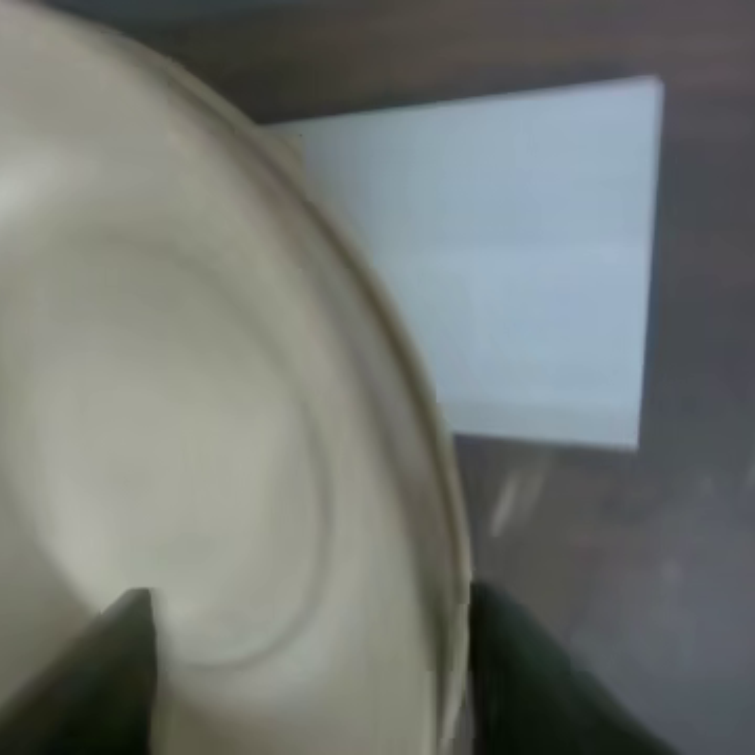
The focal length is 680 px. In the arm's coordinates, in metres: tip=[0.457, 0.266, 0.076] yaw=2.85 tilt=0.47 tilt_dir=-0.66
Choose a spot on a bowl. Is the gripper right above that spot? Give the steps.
Bowl: pixel (51, 378)
Where the gripper would land: (438, 440)
Error right in the image ≈ -0.098 m
Error up in the image ≈ 0.010 m
Image right, in the arm's axes = (cos(yaw), sin(yaw)) = (cos(2.85), sin(2.85)) = (-0.958, 0.287)
Image up, in the arm's axes = (-sin(yaw), cos(yaw)) = (-0.287, -0.958)
Move = error right * image right + error up * image up = -0.098 * (-0.958, 0.287) + 0.010 * (-0.287, -0.958) = (0.091, -0.038) m
Goal = tip + move = (0.457, 0.266) + (0.091, -0.038) = (0.548, 0.228) m
Distance to move = sqrt(0.091^2 + (-0.038)^2) = 0.099 m
Lined up (within 0.02 m)? 0.099 >= 0.02, so no
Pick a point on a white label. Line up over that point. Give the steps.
White label: pixel (512, 250)
Where the gripper would land: (438, 440)
Error right in the image ≈ 0.014 m
Error up in the image ≈ 0.046 m
Image right, in the arm's axes = (cos(yaw), sin(yaw)) = (cos(2.85), sin(2.85)) = (-0.958, 0.287)
Image up, in the arm's axes = (-sin(yaw), cos(yaw)) = (-0.287, -0.958)
Move = error right * image right + error up * image up = 0.014 * (-0.958, 0.287) + 0.046 * (-0.287, -0.958) = (-0.027, -0.040) m
Goal = tip + move = (0.457, 0.266) + (-0.027, -0.040) = (0.430, 0.226) m
Distance to move = sqrt((-0.027)^2 + (-0.040)^2) = 0.048 m
Lined up to begin with (within 0.02 m)? 0.048 >= 0.02, so no
